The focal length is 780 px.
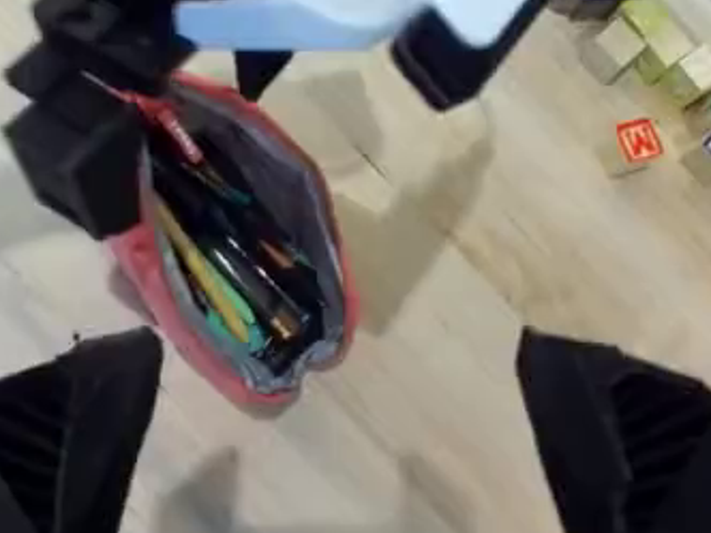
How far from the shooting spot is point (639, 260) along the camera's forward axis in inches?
22.73

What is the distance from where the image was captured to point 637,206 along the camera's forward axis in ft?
1.929

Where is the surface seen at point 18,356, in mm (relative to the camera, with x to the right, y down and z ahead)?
(-211, 56, 484)

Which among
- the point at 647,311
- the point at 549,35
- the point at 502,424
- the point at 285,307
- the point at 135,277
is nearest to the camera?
the point at 135,277

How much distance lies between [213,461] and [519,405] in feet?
0.683

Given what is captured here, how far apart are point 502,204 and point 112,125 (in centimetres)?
32.9

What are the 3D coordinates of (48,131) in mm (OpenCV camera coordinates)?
(-121, -53, 307)

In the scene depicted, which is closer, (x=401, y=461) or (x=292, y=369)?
(x=292, y=369)

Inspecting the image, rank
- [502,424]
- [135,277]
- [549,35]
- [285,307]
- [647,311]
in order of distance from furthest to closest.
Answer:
[549,35] > [647,311] > [502,424] > [285,307] > [135,277]

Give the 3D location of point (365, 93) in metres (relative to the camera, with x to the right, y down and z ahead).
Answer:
(0.007, -0.125, 0.570)

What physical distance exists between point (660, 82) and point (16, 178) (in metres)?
0.474

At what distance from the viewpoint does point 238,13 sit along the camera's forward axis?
27.1 cm

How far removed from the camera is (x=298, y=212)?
0.452 m

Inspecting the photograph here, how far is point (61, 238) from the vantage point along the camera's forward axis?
506 millimetres

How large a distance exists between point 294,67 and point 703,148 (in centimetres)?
30.2

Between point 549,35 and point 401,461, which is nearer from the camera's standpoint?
point 401,461

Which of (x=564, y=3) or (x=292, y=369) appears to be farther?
(x=564, y=3)

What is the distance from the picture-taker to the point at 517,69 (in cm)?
59.8

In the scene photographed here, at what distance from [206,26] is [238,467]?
0.980 feet

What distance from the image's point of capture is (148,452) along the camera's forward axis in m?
0.484

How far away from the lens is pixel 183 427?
0.492 m

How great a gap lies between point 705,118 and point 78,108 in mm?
470

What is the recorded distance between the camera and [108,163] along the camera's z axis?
1.033ft
